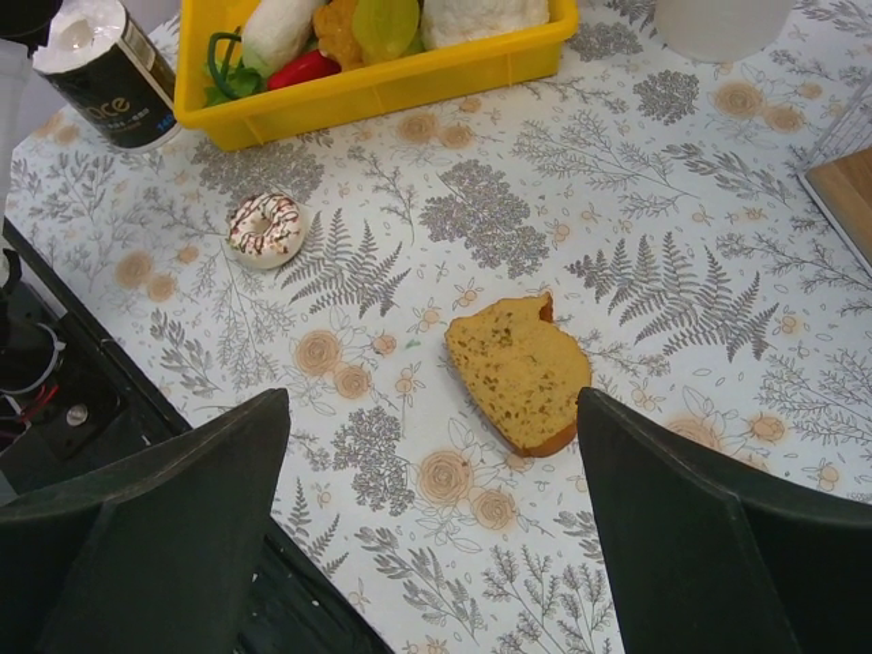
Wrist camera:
Q1. A gripper sweeps horizontally across the image from the left edge to the right edge. Which does it pass first, the doughnut or the cauliflower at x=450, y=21?
A1. The doughnut.

Q2. If the doughnut slid steadily rightward across the picture while the plain white paper towel roll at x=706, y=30 stayed put, would their side-to-side gap shrink at first?
A2. Yes.

Q3. In the camera's image, would moving the cauliflower straight to the right head it toward the plain white paper towel roll?
A3. Yes.

Q4. In image coordinates where y increases downward, which object has the smaller y value: the doughnut or the plain white paper towel roll?
A4. The plain white paper towel roll.

